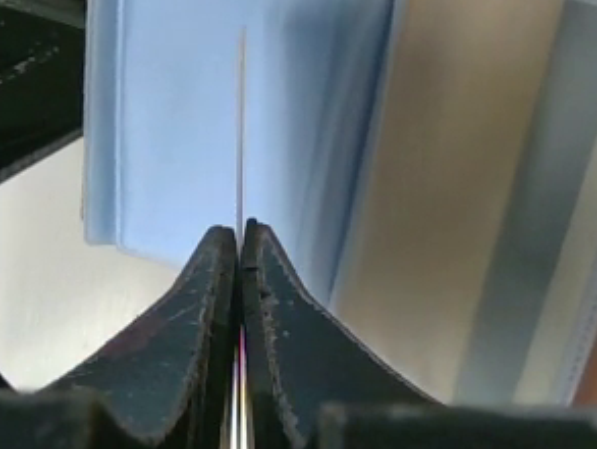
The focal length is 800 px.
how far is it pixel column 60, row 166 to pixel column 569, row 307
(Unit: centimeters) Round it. 17
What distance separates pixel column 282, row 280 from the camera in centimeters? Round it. 11
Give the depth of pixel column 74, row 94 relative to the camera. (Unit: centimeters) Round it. 20
